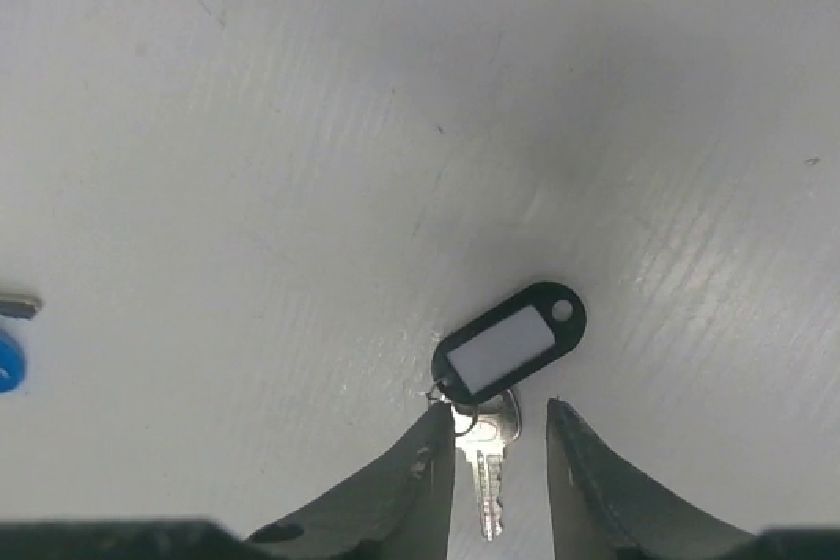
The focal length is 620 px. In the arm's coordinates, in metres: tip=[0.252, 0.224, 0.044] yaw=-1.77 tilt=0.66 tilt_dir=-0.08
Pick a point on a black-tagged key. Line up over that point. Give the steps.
Black-tagged key: pixel (540, 323)
Spot straight below the gripper: (511, 378)
Offset right in the picture ≈ 0.009 m
Offset up in the picture ≈ 0.017 m
Picture right, in the arm's axes = (cos(yaw), sin(yaw)) = (cos(-1.77), sin(-1.77)) = (-0.198, -0.980)
Picture up, in the arm's axes = (-sin(yaw), cos(yaw)) = (0.980, -0.198)
Move = offset right · picture right + offset up · picture up = 0.009 · (-0.198, -0.980) + 0.017 · (0.980, -0.198) = (0.015, -0.012) m
Target = tip + move = (0.252, 0.224) + (0.015, -0.012) = (0.267, 0.212) m
Distance to move = √(0.015² + (-0.012)²) = 0.019 m
Already lined up (within 0.02 m)? 0.019 < 0.02, so yes
